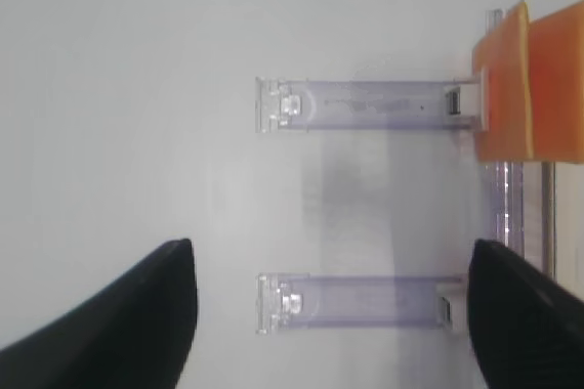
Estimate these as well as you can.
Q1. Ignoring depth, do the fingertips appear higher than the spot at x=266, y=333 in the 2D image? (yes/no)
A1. yes

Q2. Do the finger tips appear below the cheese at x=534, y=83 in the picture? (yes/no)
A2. yes

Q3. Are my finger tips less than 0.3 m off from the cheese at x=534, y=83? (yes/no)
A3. yes

